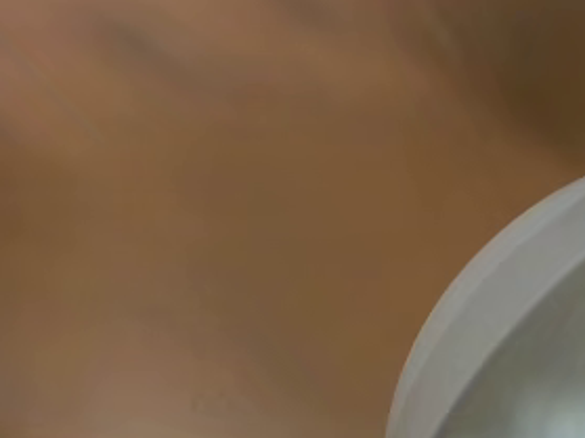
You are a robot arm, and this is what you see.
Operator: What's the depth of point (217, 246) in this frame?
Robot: Looks like 31.1 centimetres.
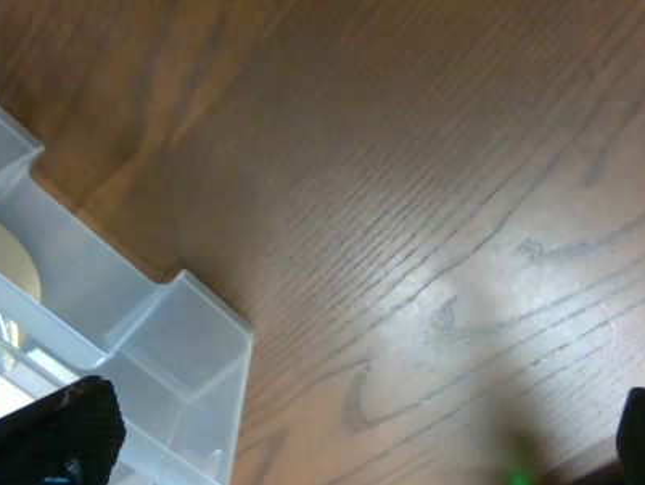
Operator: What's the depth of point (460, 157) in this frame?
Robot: Looks like 27.9 centimetres.
